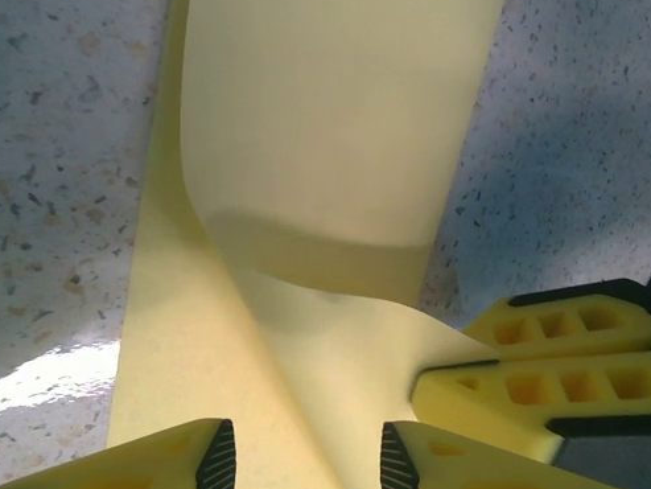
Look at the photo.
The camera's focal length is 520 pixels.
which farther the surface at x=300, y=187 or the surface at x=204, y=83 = the surface at x=300, y=187
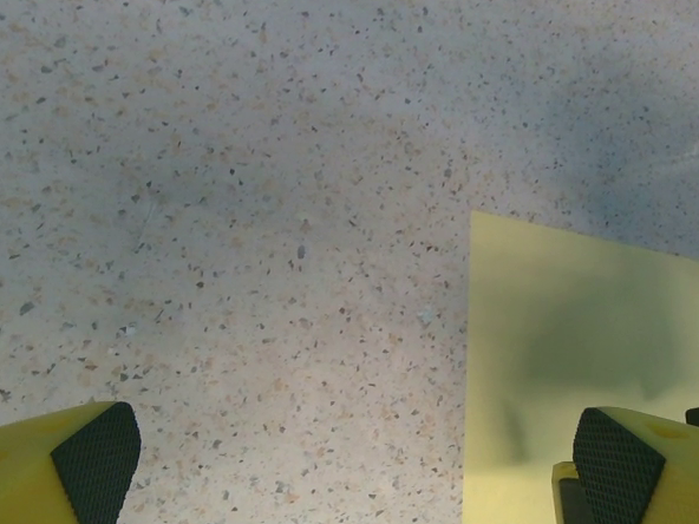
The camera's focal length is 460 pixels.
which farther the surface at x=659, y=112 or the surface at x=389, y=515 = the surface at x=659, y=112
